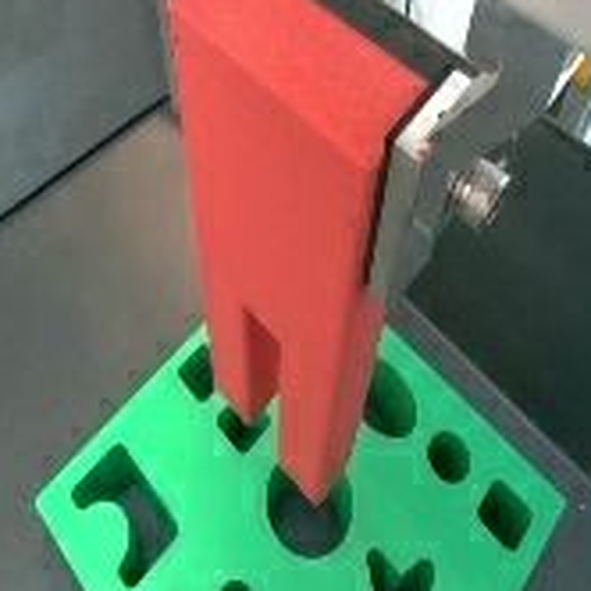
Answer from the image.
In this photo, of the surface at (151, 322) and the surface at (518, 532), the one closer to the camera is the surface at (518, 532).
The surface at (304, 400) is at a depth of 18.1 cm.
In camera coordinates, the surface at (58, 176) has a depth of 52.8 cm.
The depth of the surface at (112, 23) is 55.7 cm.
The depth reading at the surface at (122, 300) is 46.4 cm.
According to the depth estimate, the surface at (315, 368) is 16.5 cm from the camera.
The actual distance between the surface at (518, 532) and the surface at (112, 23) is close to 50.2 cm.
